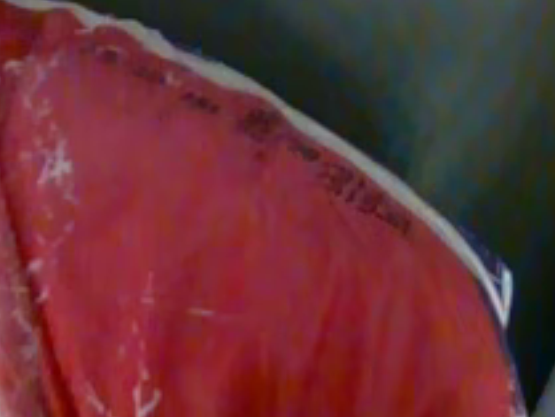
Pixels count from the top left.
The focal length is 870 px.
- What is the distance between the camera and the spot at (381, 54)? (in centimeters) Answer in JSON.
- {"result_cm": 11.0}
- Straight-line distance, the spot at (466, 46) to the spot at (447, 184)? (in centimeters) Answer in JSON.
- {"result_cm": 1.7}
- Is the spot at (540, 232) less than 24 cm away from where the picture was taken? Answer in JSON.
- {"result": true}
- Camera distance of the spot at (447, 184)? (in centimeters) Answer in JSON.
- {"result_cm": 11.2}
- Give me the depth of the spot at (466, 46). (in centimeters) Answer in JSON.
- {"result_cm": 10.9}
